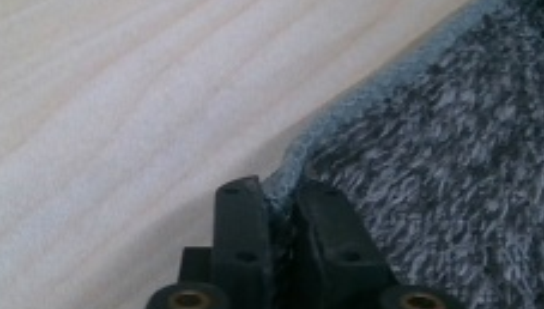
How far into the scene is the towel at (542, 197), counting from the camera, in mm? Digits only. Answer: 106
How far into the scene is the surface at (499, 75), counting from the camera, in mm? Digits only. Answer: 123
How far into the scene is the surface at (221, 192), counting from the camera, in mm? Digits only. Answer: 92
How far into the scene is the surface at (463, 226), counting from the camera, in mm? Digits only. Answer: 101
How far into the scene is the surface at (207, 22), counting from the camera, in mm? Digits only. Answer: 138
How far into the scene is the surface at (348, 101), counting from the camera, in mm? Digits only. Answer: 109
